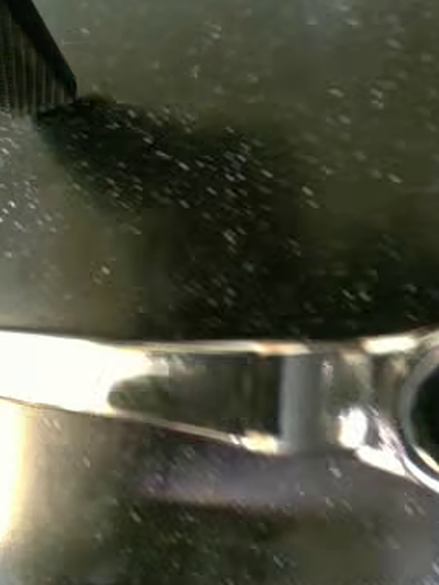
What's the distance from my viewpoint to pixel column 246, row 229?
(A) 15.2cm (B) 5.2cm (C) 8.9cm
(C)
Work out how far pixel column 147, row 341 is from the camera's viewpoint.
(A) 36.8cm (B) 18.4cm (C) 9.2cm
(C)
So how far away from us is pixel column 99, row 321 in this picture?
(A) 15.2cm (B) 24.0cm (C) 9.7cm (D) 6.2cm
(C)
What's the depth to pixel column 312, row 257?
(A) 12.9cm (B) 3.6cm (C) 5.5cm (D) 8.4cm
(D)
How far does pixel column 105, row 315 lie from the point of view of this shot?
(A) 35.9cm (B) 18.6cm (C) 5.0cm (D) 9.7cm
(D)
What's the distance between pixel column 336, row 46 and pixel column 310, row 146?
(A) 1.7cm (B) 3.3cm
(A)
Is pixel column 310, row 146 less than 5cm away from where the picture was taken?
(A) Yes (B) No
(B)
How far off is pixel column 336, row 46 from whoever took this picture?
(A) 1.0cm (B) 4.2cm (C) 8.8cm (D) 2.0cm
(C)
